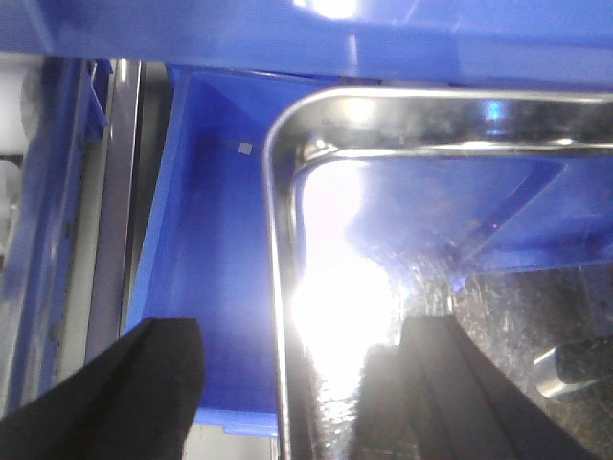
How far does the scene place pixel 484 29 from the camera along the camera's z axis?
5.44 inches

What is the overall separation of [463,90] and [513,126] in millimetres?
32

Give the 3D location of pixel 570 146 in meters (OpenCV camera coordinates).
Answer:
(0.108, -0.025, 0.188)

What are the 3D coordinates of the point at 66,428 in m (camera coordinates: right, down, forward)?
(-0.033, 0.032, 0.070)

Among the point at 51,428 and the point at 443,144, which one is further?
the point at 443,144

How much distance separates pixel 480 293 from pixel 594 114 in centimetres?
8.0

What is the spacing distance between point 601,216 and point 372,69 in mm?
133

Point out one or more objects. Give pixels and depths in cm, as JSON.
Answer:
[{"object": "blue bin", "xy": [201, 240], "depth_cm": 69.8}]

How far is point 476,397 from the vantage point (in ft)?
0.276

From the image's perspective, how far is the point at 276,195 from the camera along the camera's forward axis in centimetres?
16.0

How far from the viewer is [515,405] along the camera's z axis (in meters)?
0.080

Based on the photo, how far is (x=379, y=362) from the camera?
170 mm

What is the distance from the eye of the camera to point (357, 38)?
0.459 ft

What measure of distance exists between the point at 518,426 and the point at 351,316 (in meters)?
0.103

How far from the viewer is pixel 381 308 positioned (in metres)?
0.183

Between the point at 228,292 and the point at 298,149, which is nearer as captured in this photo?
the point at 298,149

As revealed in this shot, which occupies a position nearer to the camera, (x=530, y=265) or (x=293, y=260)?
(x=293, y=260)

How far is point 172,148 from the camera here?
0.653m
